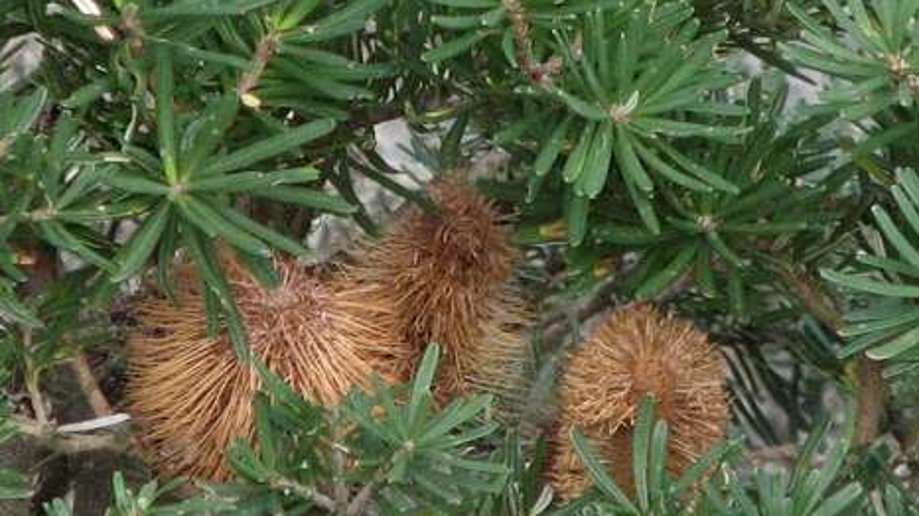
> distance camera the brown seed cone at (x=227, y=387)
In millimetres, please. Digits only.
1194
